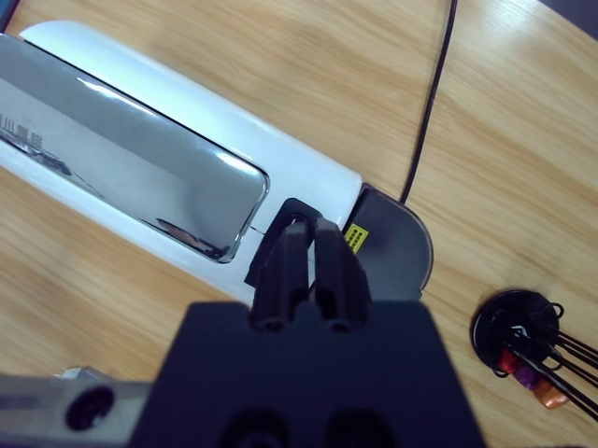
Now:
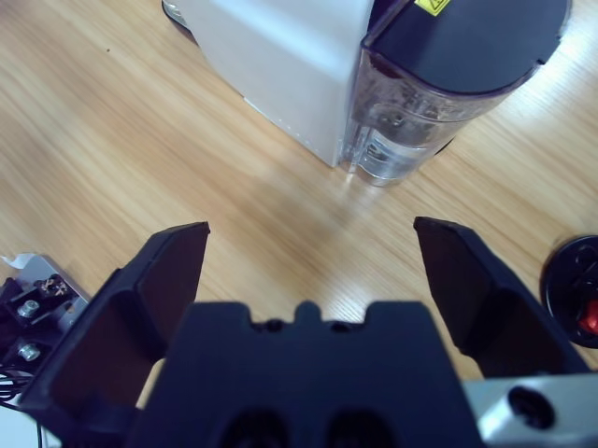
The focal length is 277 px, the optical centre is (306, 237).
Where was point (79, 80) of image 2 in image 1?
[64, 220]
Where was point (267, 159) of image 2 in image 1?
hidden
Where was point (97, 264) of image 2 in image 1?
[130, 367]
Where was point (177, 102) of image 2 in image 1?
hidden
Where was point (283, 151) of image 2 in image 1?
hidden
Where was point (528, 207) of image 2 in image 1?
[457, 274]
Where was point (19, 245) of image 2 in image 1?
[65, 363]
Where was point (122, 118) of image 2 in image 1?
[113, 249]
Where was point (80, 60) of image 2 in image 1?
[58, 201]
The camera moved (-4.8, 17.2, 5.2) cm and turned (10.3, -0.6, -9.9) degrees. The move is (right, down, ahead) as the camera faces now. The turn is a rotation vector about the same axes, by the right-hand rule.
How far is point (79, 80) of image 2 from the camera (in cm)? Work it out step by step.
Match in image 1: (64, 220)
Lens distortion: small
Corrected for the turn = (64, 220) rotated by (-10.3, 0.6, 9.9) degrees = (73, 229)
Parallax in y = 229 - 80 = 149 px
Pixels from centre = 229 - 237 = -8 px
Depth = (focal length · move down - pixels from centre · move ahead) / parallax = (277 · 17.2 - (-8) · 5.2) / 149 = (4764.4 - (-41.6)) / 149 = 4806 / 149 = 32.3 cm
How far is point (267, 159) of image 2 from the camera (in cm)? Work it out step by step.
Match in image 1: hidden, so can't triangulate
Estimated depth ≈ 29.8 cm
